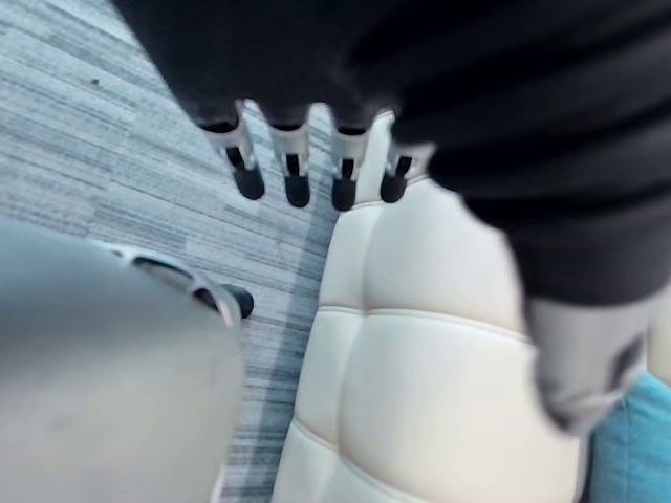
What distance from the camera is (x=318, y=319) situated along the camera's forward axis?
1.850 feet

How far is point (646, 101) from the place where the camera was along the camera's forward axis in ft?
0.238

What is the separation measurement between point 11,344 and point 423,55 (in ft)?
0.495

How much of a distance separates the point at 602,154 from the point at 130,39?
75.2cm

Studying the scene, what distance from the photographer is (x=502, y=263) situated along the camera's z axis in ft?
1.305

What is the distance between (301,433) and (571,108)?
527 millimetres

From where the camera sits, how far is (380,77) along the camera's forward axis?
3.40 inches

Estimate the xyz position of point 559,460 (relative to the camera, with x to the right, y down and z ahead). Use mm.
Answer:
(270, 247, 393)

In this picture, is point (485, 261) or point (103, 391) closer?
point (103, 391)

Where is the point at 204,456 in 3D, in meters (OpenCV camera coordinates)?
(-0.066, 0.093, 0.152)

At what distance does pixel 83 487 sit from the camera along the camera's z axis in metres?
0.104

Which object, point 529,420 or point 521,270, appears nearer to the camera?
point 521,270

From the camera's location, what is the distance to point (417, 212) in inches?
16.64

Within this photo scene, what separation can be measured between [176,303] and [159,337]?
0.072 feet

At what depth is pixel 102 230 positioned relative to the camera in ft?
1.657

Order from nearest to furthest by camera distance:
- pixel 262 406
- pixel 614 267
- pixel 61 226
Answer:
1. pixel 614 267
2. pixel 61 226
3. pixel 262 406

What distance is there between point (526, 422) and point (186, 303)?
0.398 meters

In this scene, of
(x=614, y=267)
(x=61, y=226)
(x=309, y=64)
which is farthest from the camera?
(x=61, y=226)

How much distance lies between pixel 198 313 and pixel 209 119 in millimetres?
105

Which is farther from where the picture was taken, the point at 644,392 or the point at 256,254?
the point at 256,254

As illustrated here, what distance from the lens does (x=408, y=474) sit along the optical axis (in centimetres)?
32.6

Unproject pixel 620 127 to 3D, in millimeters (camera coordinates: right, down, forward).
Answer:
(69, -34, 78)

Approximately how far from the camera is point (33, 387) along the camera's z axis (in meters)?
0.102
